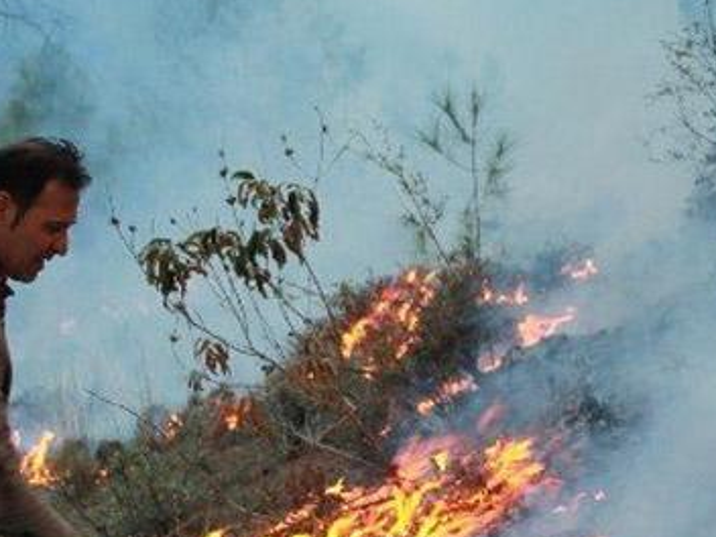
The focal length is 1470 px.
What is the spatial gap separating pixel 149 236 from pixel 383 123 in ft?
7.35

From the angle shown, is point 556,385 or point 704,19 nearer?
point 556,385

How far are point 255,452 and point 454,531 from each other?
1.88 meters

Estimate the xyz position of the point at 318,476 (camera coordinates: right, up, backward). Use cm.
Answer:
(-17, -92, -648)

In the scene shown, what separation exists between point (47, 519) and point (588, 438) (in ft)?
8.32

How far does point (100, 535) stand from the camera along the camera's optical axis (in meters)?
5.80

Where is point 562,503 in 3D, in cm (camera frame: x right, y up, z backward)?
(78, -90, -557)

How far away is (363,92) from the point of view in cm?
1182

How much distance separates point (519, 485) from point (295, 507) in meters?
1.05

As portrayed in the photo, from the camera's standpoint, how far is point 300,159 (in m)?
11.7

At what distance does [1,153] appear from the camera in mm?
4072

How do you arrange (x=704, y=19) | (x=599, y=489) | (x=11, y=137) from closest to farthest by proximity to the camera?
(x=599, y=489), (x=704, y=19), (x=11, y=137)

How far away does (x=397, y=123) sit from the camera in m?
11.3

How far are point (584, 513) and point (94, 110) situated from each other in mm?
8061

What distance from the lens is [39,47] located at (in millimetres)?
12609

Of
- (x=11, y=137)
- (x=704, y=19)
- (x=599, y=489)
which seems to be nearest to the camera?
(x=599, y=489)

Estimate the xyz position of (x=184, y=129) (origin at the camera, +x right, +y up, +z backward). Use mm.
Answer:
(-1413, 1135, -12293)

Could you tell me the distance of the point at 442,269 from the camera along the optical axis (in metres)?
7.69

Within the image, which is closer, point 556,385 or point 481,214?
point 556,385

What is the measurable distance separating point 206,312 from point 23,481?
23.4 feet

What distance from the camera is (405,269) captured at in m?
8.45

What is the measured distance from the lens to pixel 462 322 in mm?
7251

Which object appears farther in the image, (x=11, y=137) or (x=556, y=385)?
(x=11, y=137)
